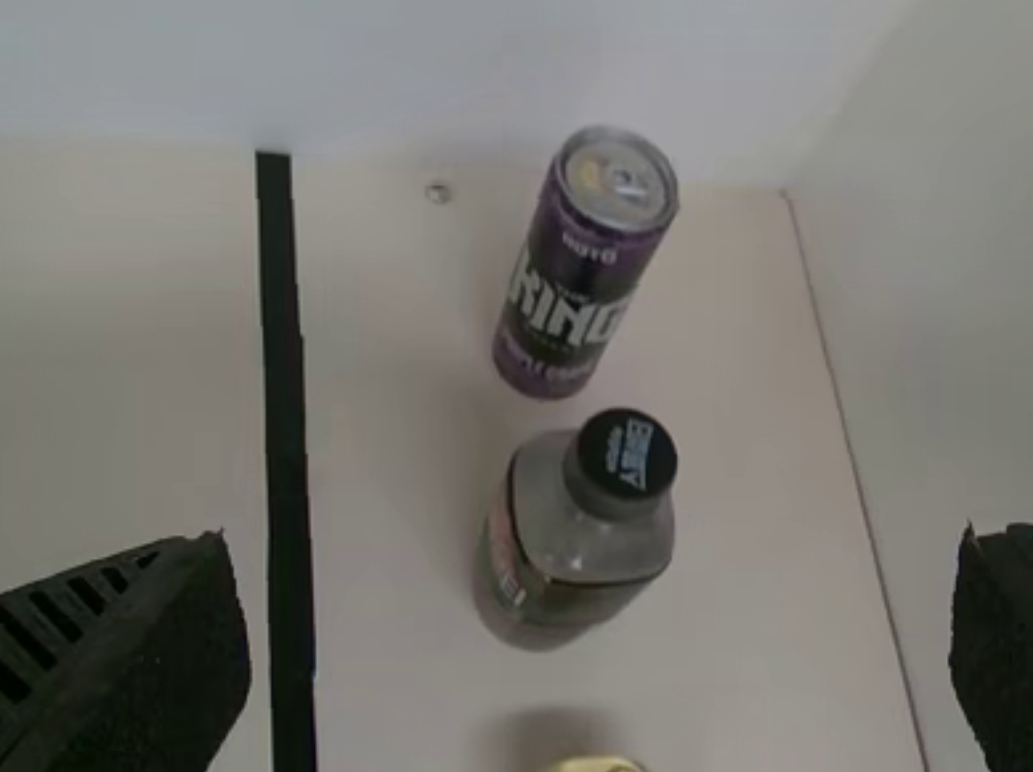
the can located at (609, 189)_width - 5.3 centimeters
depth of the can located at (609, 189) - 44.2 centimeters
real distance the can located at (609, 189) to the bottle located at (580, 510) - 14.5 centimeters
